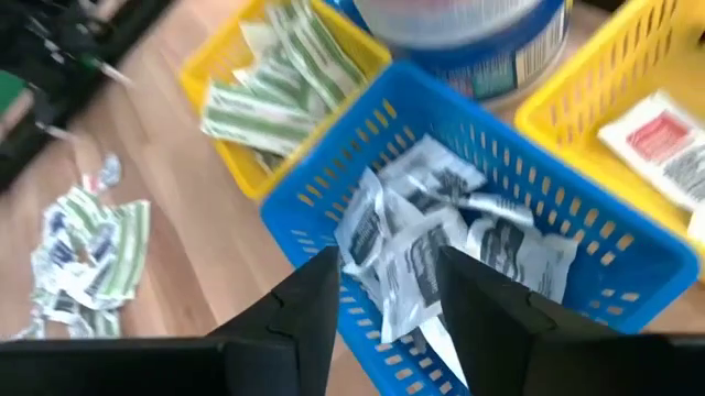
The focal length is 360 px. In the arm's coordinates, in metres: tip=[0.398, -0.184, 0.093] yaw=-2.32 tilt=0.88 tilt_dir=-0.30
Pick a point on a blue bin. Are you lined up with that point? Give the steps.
Blue bin: at (635, 265)
Where the gripper would land, going straight down: (465, 298)
Gap right in the picture ≈ 0.072 m
Gap up in the picture ≈ 0.004 m
Picture right, in the arm's axes = (cos(yaw), sin(yaw)) = (cos(-2.32), sin(-2.32)) = (-0.681, -0.732)
Picture up, in the arm's axes = (-sin(yaw), cos(yaw)) = (0.732, -0.681)
Move = gap right · picture right + gap up · picture up = 0.072 · (-0.681, -0.732) + 0.004 · (0.732, -0.681) = (-0.046, -0.055) m
Goal = tip + move = (0.398, -0.184) + (-0.046, -0.055) = (0.352, -0.239) m
Distance to move = √((-0.046)² + (-0.055)²) = 0.072 m
Lined up (within 0.02 m)? 0.072 ≥ 0.02, so no
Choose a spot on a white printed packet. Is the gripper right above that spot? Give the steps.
White printed packet: at (408, 264)
Where the gripper would land, going straight down: (465, 298)
Gap right in the picture ≈ -0.016 m
Gap up in the picture ≈ 0.011 m
Picture right, in the arm's axes = (cos(yaw), sin(yaw)) = (cos(-2.32), sin(-2.32)) = (-0.681, -0.732)
Picture up, in the arm's axes = (-sin(yaw), cos(yaw)) = (0.732, -0.681)
Move = gap right · picture right + gap up · picture up = -0.016 · (-0.681, -0.732) + 0.011 · (0.732, -0.681) = (0.019, 0.004) m
Goal = tip + move = (0.398, -0.184) + (0.019, 0.004) = (0.417, -0.180) m
Distance to move = √(0.019² + 0.004²) = 0.019 m
Lined up (within 0.02 m)? 0.019 < 0.02, so yes
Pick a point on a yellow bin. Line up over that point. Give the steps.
Yellow bin: at (224, 55)
Where the gripper would land, going straight down: (465, 298)
Gap right in the picture ≈ -0.155 m
Gap up in the picture ≈ 0.190 m
Picture right, in the arm's axes = (cos(yaw), sin(yaw)) = (cos(-2.32), sin(-2.32)) = (-0.681, -0.732)
Picture up, in the arm's axes = (-sin(yaw), cos(yaw)) = (0.732, -0.681)
Move = gap right · picture right + gap up · picture up = -0.155 · (-0.681, -0.732) + 0.190 · (0.732, -0.681) = (0.245, -0.016) m
Goal = tip + move = (0.398, -0.184) + (0.245, -0.016) = (0.643, -0.200) m
Distance to move = √(0.245² + (-0.016)²) = 0.246 m
Lined up to begin with (within 0.02 m)? 0.246 ≥ 0.02, so no
